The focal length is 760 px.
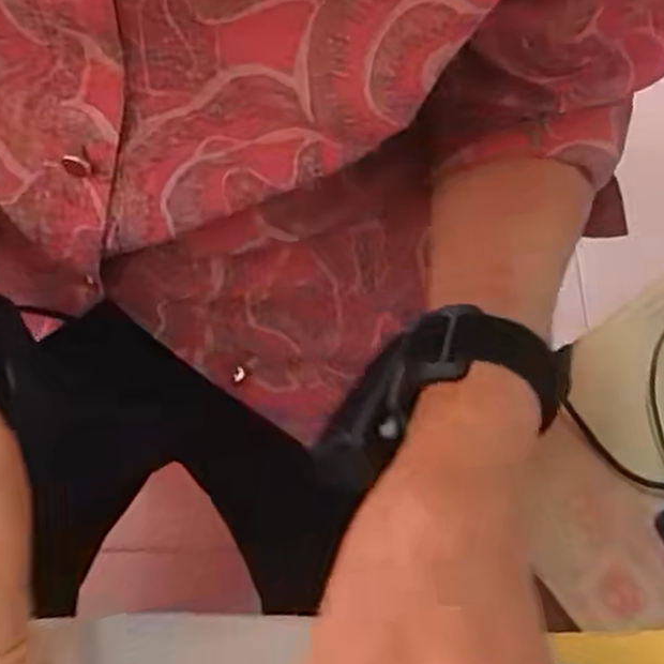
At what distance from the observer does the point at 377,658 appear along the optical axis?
21.9 cm

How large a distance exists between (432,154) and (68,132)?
0.604 feet

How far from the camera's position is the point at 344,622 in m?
0.226

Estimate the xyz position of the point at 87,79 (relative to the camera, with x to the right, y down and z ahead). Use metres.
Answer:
(-0.092, -0.097, 0.286)

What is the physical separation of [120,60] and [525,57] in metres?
0.159

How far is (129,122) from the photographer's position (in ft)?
0.986

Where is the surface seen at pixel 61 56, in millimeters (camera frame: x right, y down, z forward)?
(-99, -103, 278)

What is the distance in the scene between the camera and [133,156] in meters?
0.307

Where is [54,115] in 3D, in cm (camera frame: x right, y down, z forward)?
(-10.8, -8.6, 29.7)

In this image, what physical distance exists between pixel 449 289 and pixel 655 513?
0.373m

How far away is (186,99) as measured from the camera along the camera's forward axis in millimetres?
299

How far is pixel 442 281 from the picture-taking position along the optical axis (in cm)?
30.7

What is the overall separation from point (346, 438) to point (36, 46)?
0.185 metres

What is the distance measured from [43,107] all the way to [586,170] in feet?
0.742

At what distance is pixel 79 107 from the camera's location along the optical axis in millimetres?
295

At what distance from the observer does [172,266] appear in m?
0.359

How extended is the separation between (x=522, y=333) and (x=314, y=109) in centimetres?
11.4

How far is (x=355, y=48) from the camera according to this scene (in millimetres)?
261
